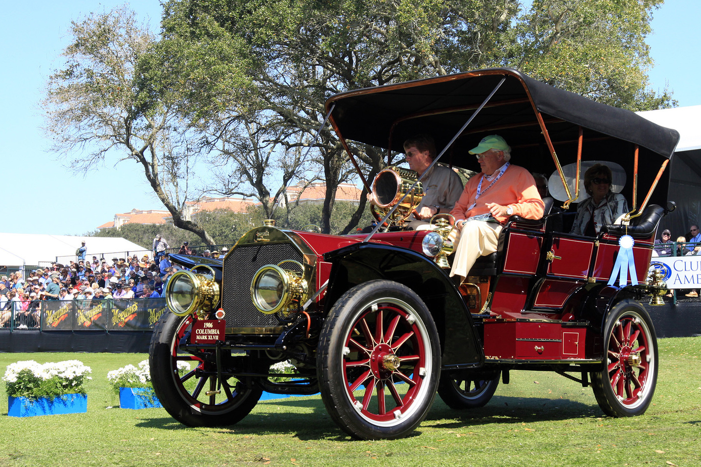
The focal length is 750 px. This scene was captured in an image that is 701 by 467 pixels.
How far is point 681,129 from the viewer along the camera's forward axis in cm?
1904

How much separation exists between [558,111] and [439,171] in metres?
1.36

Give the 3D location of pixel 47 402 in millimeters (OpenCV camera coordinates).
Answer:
(-2774, 1543, 6929)

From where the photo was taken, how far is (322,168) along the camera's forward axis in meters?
31.1

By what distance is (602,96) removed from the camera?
24.8 metres

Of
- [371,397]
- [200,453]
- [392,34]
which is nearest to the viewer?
[200,453]

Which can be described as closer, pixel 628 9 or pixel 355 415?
pixel 355 415

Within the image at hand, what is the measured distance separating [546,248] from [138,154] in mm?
27214

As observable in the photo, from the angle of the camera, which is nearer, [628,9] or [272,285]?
[272,285]

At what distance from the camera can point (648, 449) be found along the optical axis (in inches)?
177

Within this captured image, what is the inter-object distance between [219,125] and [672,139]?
19.2m

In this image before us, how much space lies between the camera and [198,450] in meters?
4.57

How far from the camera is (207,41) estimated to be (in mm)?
23181

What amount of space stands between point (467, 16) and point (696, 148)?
7768mm

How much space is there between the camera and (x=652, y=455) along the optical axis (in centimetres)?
429

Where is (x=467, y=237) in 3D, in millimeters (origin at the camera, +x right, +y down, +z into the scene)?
(867, 28, 5578)

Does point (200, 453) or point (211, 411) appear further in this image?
point (211, 411)

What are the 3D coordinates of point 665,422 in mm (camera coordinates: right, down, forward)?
(2496, 1498, 5932)

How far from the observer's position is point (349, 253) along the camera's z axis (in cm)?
482

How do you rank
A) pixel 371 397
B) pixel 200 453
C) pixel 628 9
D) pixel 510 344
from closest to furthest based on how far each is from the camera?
1. pixel 200 453
2. pixel 510 344
3. pixel 371 397
4. pixel 628 9

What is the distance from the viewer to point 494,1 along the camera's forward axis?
22.3m

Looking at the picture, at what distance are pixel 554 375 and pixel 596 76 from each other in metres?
14.3

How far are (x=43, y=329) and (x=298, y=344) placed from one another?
56.8ft
